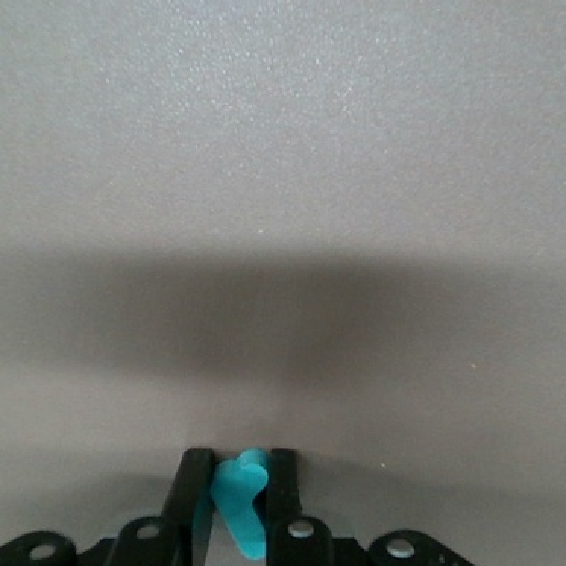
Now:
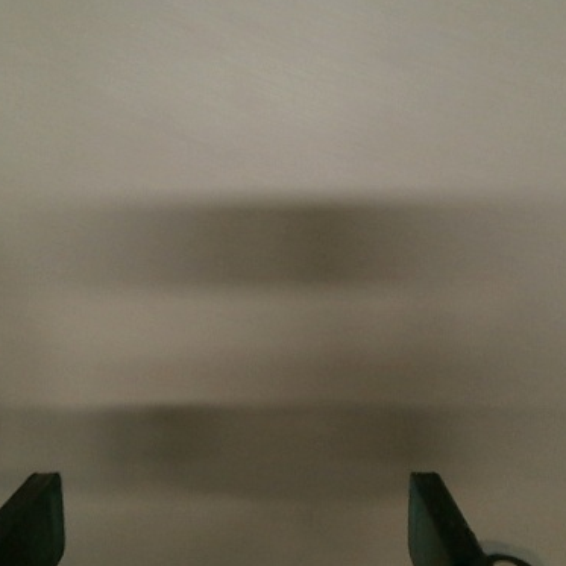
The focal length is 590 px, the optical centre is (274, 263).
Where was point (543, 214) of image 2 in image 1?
out of view
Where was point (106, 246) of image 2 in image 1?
out of view
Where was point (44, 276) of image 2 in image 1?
out of view
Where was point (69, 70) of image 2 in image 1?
out of view
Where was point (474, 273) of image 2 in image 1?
out of view
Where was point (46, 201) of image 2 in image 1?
out of view
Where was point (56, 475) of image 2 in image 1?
on the gripper
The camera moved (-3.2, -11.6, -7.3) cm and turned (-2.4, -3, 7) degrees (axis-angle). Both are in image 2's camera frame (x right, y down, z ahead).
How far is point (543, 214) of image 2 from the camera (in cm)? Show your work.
Match in image 1: out of view, so can't triangulate
Depth ≈ 19.5 cm
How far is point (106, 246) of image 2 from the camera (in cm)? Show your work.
Match in image 1: out of view, so can't triangulate
Depth ≈ 20.2 cm
